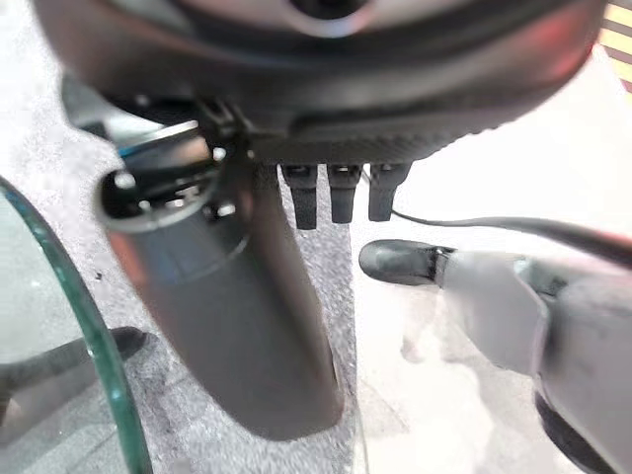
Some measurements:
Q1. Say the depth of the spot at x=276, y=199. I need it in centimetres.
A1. 7.5 cm

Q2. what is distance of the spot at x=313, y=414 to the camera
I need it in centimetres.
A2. 10.7 cm

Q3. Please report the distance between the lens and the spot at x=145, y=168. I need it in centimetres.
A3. 5.7 cm

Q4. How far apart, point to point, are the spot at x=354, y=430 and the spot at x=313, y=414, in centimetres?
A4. 51.0 cm

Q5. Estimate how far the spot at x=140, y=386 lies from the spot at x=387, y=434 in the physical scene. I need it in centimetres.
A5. 44.6 cm

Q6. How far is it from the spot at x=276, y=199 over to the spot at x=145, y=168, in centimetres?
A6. 2.9 cm

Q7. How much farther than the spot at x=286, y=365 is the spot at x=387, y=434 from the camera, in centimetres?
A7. 42.6 cm

